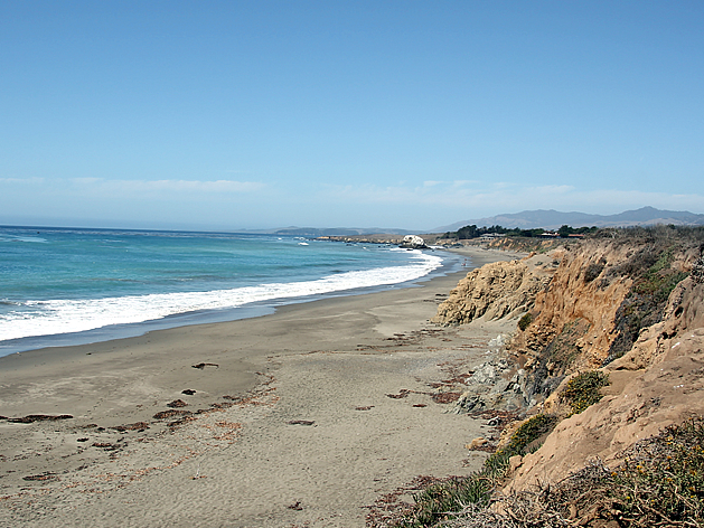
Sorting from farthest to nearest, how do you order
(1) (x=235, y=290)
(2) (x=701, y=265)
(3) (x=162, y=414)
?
1. (1) (x=235, y=290)
2. (3) (x=162, y=414)
3. (2) (x=701, y=265)

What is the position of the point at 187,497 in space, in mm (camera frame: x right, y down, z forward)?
(-2427, 3426, 7960)

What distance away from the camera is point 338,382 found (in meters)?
14.9

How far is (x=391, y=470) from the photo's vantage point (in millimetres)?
9038

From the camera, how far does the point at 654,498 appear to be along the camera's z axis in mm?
4359

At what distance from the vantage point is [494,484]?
6.71 m

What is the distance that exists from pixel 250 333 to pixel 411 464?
1362cm

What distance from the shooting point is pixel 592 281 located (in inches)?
531

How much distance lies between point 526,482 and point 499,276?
19747 millimetres

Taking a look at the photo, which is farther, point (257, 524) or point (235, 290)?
point (235, 290)

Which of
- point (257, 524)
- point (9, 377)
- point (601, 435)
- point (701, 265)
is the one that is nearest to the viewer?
point (601, 435)

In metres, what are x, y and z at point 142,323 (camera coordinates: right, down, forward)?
(-9.19, 2.63, 23.32)

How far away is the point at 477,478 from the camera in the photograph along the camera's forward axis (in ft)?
24.9

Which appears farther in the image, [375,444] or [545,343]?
[545,343]

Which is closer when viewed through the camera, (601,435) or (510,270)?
(601,435)

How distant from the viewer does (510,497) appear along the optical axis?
5118 mm

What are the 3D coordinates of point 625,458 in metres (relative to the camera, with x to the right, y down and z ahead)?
(2.42, 1.73, 5.06)

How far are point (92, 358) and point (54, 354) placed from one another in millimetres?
1462

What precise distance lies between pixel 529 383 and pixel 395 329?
11.6 meters

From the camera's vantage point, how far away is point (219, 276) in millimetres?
44146

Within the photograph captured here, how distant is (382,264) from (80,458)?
59951 millimetres

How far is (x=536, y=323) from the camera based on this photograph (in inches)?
566

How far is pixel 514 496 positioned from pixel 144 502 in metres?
5.35
